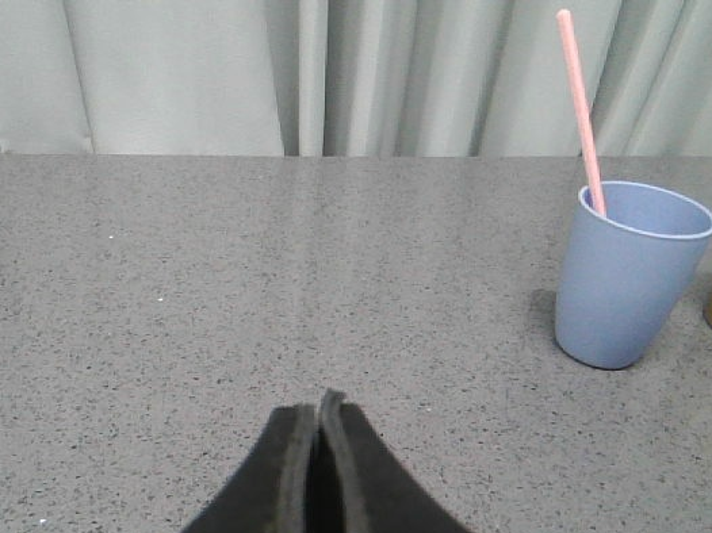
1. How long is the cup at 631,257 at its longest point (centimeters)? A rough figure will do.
12 cm
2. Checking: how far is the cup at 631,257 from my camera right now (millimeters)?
380 mm
